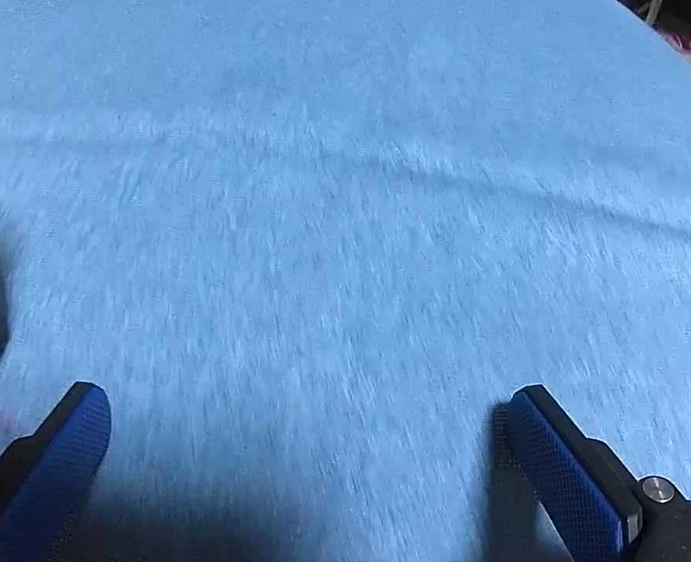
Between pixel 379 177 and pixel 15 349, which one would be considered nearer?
pixel 15 349

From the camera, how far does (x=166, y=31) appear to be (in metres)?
0.205

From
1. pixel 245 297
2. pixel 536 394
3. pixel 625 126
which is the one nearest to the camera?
pixel 536 394

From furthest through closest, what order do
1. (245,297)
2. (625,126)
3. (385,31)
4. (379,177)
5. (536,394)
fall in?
1. (385,31)
2. (625,126)
3. (379,177)
4. (245,297)
5. (536,394)

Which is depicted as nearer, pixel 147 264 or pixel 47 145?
pixel 147 264

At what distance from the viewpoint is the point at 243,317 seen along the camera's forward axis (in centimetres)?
12.8

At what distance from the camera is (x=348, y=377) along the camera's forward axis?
12.1 cm

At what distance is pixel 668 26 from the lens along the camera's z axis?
161.5 cm

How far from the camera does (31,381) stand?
112 mm

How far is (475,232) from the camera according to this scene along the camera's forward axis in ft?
0.483

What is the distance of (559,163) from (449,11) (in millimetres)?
119

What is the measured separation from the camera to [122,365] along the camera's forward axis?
0.118 meters

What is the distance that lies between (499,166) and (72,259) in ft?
0.488

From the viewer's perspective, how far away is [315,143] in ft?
0.538

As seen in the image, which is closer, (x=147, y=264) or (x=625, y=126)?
(x=147, y=264)

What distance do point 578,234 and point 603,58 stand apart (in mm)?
141

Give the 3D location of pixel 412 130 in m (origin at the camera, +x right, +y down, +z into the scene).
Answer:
(0.025, -0.055, 0.170)

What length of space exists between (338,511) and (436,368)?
44 mm

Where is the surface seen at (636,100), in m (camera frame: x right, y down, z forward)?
(0.150, -0.087, 0.198)

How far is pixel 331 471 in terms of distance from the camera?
0.357 ft

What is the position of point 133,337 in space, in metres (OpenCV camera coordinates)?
(-0.058, 0.016, 0.123)

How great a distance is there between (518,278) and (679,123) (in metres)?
0.154

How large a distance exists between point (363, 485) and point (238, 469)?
30mm
